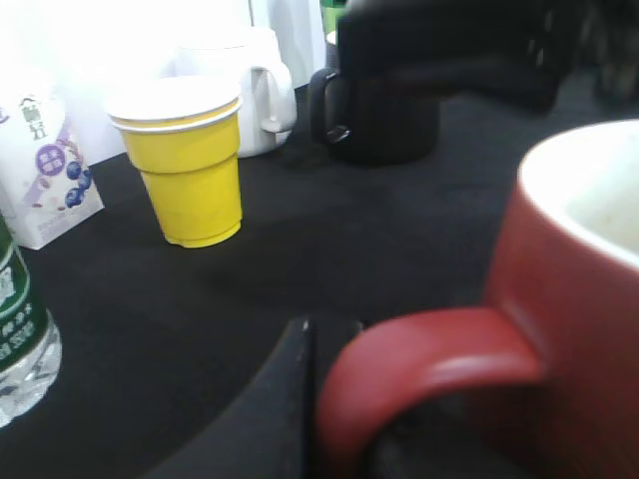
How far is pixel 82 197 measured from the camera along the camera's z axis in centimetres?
31.8

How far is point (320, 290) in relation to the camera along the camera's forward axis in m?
0.243

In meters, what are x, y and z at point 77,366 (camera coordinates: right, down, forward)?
(-0.103, 0.061, 0.211)

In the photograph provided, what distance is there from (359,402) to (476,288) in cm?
18.0

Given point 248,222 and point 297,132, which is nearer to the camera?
point 248,222

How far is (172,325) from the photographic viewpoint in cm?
22.9

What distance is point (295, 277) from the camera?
254mm

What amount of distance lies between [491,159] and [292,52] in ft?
0.947

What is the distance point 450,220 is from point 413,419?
23.4 centimetres

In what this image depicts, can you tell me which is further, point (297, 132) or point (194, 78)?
point (297, 132)

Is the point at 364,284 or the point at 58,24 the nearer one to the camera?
the point at 364,284

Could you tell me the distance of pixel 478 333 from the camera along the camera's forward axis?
7.8 centimetres

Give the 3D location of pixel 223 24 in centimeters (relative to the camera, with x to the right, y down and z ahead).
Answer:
(-9.3, -19.2, 47.7)

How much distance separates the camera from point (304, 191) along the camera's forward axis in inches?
13.40

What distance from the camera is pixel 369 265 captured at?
25.9 cm

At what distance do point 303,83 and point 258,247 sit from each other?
0.348 metres

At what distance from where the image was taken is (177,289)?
25.2 cm
